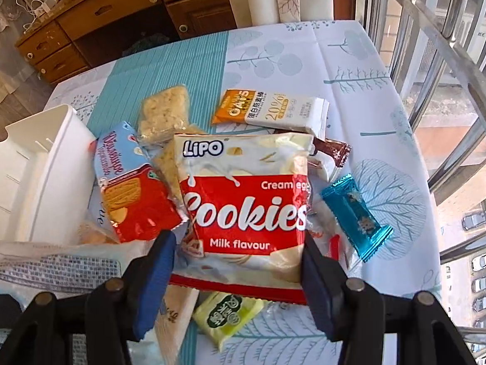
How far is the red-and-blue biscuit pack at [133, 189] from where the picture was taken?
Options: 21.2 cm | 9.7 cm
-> 21.2 cm
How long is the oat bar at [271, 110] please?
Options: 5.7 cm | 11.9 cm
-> 11.9 cm
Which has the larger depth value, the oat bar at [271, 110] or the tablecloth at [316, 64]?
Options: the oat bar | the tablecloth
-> the tablecloth
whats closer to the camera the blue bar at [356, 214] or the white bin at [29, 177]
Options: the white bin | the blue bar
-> the blue bar
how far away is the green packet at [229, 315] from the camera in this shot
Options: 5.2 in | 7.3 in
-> 7.3 in
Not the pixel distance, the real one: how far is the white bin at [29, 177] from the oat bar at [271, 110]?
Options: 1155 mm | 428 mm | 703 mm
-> 428 mm
